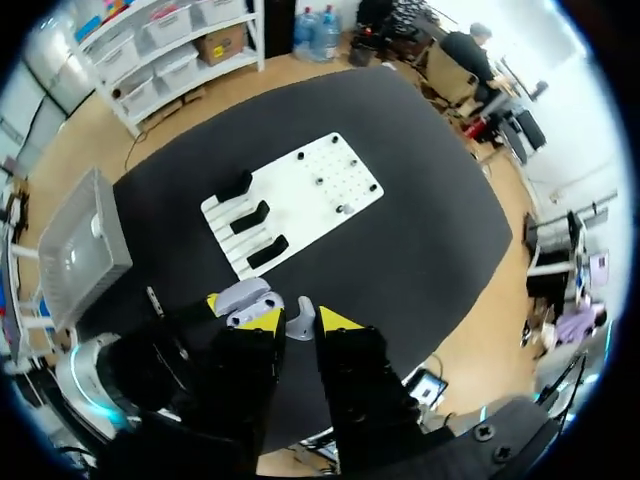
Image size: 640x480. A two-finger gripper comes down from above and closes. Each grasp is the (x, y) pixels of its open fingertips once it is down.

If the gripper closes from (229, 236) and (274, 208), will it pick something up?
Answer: Yes

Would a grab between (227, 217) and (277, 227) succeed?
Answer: No

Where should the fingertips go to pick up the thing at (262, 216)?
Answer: [[245, 211], [258, 232]]

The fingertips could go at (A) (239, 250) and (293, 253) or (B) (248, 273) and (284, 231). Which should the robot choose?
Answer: B

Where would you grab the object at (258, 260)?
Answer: [[261, 242], [276, 265]]

